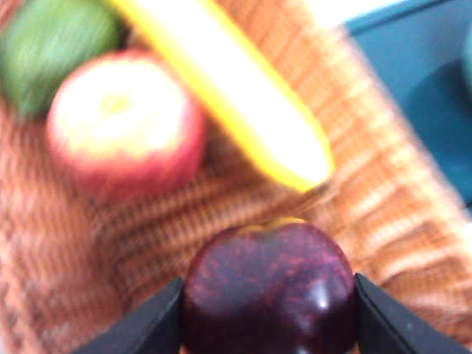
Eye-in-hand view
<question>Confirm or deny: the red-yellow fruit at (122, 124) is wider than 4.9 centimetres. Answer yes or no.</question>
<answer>yes</answer>
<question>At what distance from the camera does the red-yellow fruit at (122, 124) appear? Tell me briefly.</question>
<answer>Somewhere near 16.2 centimetres.</answer>
